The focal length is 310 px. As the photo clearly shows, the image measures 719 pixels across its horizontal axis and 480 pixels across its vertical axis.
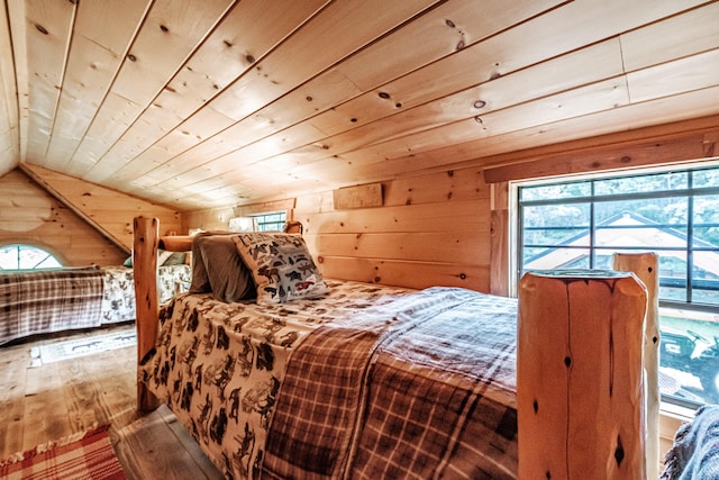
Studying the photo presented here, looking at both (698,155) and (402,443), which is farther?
(698,155)

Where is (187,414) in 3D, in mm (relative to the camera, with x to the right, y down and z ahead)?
(-714, 721, 1272)

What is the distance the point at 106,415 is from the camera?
1.67m

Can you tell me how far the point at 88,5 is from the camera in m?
1.13

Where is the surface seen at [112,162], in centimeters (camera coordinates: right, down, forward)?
(-253, -80, 315)

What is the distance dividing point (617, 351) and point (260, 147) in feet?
7.11

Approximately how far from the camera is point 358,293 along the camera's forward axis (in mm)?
1831

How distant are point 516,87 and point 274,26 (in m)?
0.92

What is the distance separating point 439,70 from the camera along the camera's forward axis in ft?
3.79

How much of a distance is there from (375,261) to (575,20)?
5.53ft

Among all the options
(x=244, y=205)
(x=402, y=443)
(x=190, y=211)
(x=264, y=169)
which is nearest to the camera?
(x=402, y=443)

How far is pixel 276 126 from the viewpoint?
1.78m

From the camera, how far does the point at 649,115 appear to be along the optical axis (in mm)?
1202

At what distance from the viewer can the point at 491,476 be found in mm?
540

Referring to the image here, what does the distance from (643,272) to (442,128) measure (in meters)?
1.02

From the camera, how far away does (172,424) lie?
1599 millimetres

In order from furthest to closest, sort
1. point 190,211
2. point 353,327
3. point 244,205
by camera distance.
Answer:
point 190,211 → point 244,205 → point 353,327

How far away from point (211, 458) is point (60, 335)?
10.7 feet

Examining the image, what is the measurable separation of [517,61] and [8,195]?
18.6ft

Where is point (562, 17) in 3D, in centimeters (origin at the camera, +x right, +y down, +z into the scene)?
(57, -63, 87)

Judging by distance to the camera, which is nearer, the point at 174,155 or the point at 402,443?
the point at 402,443

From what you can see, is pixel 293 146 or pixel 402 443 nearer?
pixel 402 443

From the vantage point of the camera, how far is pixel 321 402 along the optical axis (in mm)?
804
